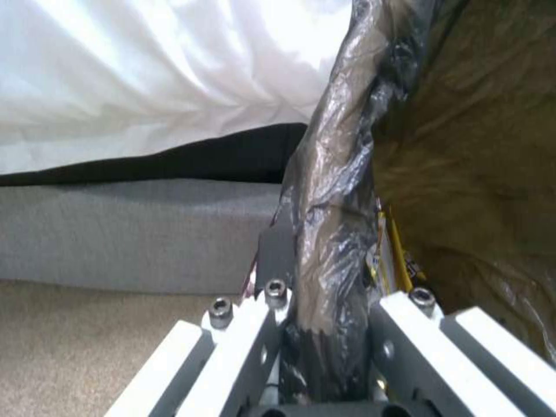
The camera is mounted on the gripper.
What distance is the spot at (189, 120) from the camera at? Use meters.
0.275
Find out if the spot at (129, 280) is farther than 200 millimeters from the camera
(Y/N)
Y.
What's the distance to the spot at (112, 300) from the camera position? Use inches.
19.6
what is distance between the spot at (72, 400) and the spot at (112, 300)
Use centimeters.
12.4
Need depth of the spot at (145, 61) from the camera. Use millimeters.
229
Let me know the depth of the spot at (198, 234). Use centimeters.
42.4
